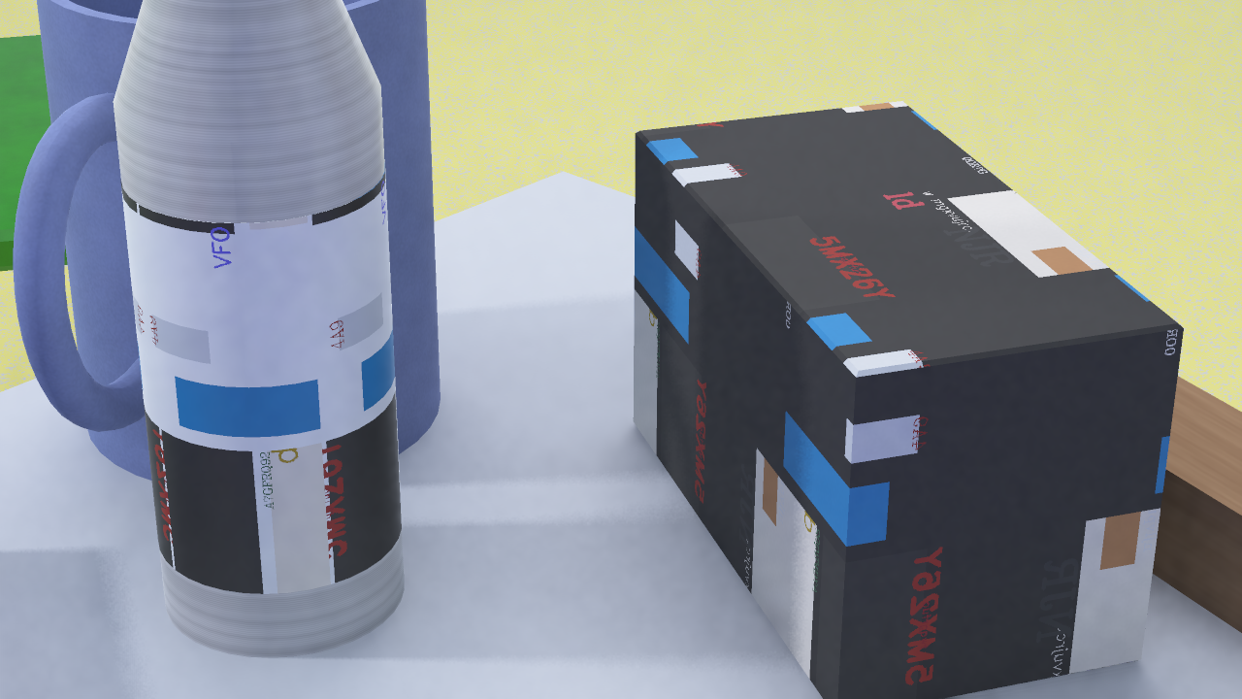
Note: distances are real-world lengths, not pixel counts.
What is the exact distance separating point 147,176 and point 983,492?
16.3 centimetres

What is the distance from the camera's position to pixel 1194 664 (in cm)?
44.4

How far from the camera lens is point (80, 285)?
0.500m

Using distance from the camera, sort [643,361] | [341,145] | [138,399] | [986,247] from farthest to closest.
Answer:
[643,361] > [138,399] > [986,247] > [341,145]

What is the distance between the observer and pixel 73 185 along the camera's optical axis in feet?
1.471

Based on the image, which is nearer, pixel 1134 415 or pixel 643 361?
pixel 1134 415

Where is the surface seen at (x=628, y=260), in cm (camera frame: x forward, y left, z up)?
(61.6, -0.2, 2.4)

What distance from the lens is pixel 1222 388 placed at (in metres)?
2.296

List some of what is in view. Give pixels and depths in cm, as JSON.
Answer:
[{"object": "box", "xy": [899, 401], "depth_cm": 39.8}]

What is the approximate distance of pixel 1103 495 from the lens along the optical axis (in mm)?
422

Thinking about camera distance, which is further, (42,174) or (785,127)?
(785,127)

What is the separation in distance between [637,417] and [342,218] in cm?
13.5

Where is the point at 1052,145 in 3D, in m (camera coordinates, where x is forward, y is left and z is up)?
(2.905, -0.558, 0.264)

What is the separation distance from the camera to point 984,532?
0.417 m

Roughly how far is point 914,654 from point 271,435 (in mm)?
128

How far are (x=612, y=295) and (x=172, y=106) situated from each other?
21.5 cm

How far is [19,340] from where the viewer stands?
2386 millimetres

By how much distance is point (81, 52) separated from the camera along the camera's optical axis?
46.6cm
